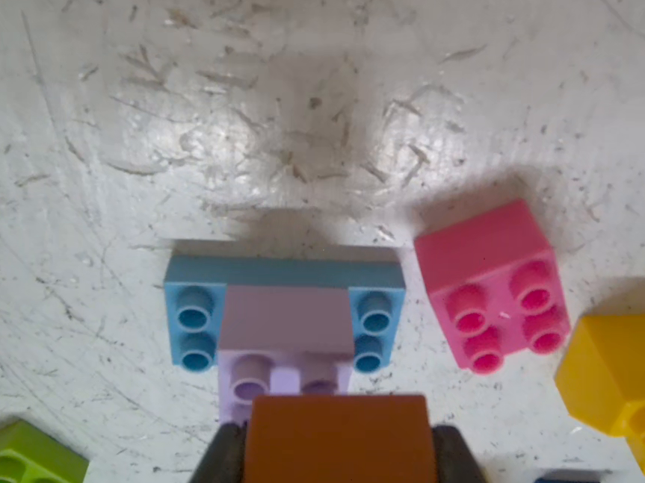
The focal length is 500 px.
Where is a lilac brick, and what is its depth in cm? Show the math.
Location: (284, 345)
Endpoints: (218, 354), (353, 354)
Apparent size = 353 − 218 = 135 px
Physical size ≈ 3.1 cm
Distance from the camera = focal length × physical size / apparent size = 500 × 3.1 / 135 = 11.5 cm
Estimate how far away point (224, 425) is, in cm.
9.1
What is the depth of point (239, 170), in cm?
12.0
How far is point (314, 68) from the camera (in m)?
0.107
